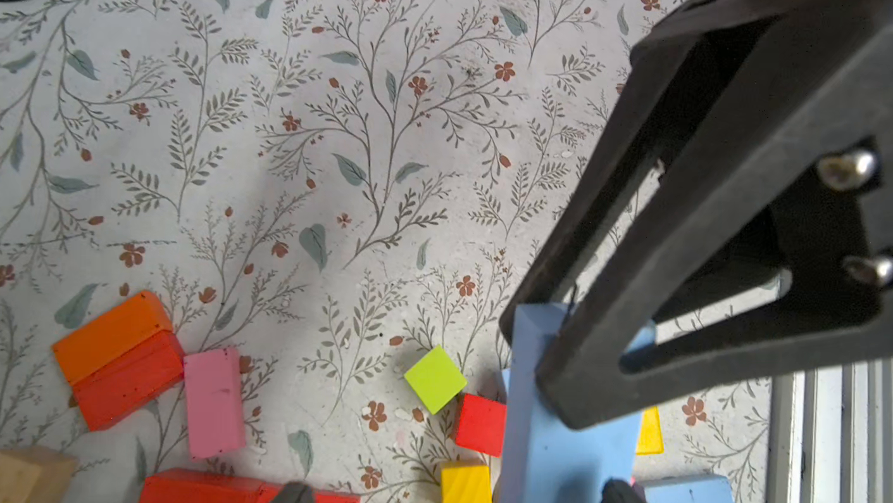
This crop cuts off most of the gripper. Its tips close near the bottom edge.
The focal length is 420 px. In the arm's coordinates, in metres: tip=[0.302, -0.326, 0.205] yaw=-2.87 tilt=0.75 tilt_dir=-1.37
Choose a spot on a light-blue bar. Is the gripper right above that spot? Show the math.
Light-blue bar: pixel (552, 465)
Going straight down, the gripper lands at: (445, 429)
Error right in the picture ≈ 0.019 m
Error up in the picture ≈ 0.007 m (as if seen from straight overhead; perspective puts the point's pixel below the landing spot)
Picture right, in the arm's axes = (cos(yaw), sin(yaw)) = (cos(-2.87), sin(-2.87)) = (-0.963, -0.268)
Picture up, in the arm's axes = (-sin(yaw), cos(yaw)) = (0.268, -0.963)
Move = error right × picture right + error up × picture up = 0.019 × (-0.963, -0.268) + 0.007 × (0.268, -0.963) = (-0.016, -0.012) m
Goal = tip + move = (0.302, -0.326) + (-0.016, -0.012) = (0.286, -0.338) m
Length of the move = √((-0.016)² + (-0.012)²) = 0.02000 m
Lined up (within 0.02 m)? 0.02000 ≥ 0.02, so no
